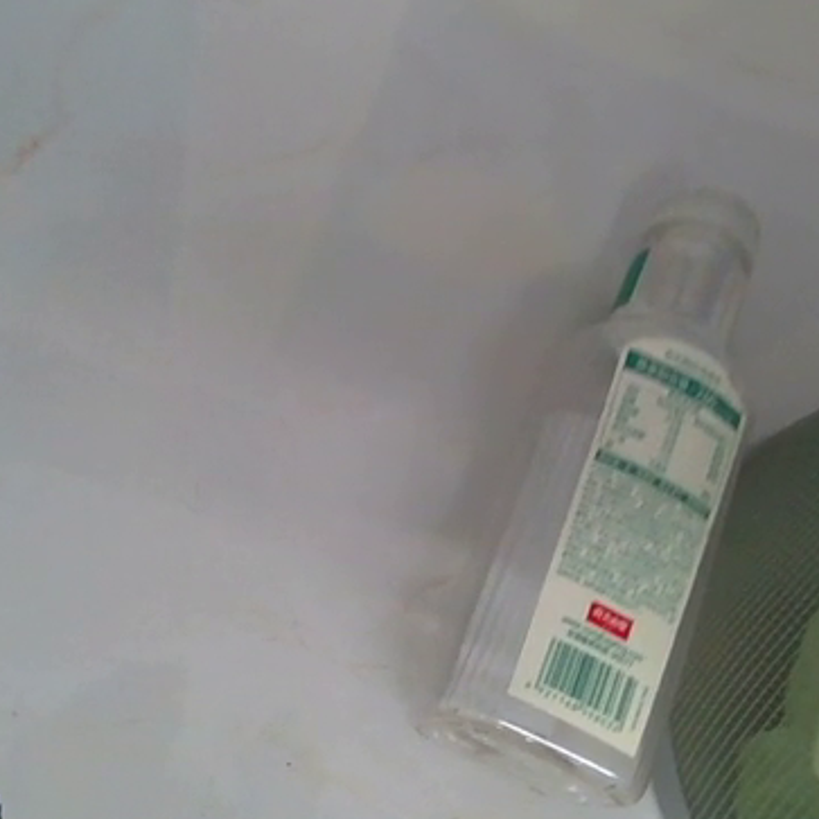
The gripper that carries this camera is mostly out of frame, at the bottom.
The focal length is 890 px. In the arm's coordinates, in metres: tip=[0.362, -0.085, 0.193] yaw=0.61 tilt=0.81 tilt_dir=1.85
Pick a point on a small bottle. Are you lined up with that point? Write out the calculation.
Small bottle: at (556, 693)
Where the gripper would land if it went straight down: (229, 754)
Offset right in the picture: about 0.070 m
Offset up in the picture: about 0.015 m
Picture right, in the arm's axes = (cos(yaw), sin(yaw)) = (cos(0.61), sin(0.61)) = (0.820, 0.573)
Picture up, in the arm's axes = (-sin(yaw), cos(yaw)) = (-0.573, 0.820)
Move = offset right * picture right + offset up * picture up = 0.070 * (0.820, 0.573) + 0.015 * (-0.573, 0.820) = (0.049, 0.052) m
Goal = tip + move = (0.362, -0.085) + (0.049, 0.052) = (0.411, -0.033) m
Distance to move = sqrt(0.049^2 + 0.052^2) = 0.071 m
Lined up (within 0.02 m)? 0.071 >= 0.02, so no
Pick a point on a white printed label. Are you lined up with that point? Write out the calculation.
White printed label: at (671, 423)
Where the gripper would land if it went straight down: (229, 754)
Offset right in the picture: about 0.110 m
Offset up in the picture: about 0.088 m
Picture right, in the arm's axes = (cos(yaw), sin(yaw)) = (cos(0.61), sin(0.61)) = (0.820, 0.573)
Picture up, in the arm's axes = (-sin(yaw), cos(yaw)) = (-0.573, 0.820)
Move = offset right * picture right + offset up * picture up = 0.110 * (0.820, 0.573) + 0.088 * (-0.573, 0.820) = (0.040, 0.135) m
Goal = tip + move = (0.362, -0.085) + (0.040, 0.135) = (0.402, 0.050) m
Distance to move = sqrt(0.040^2 + 0.135^2) = 0.141 m
Lined up (within 0.02 m)? 0.141 >= 0.02, so no
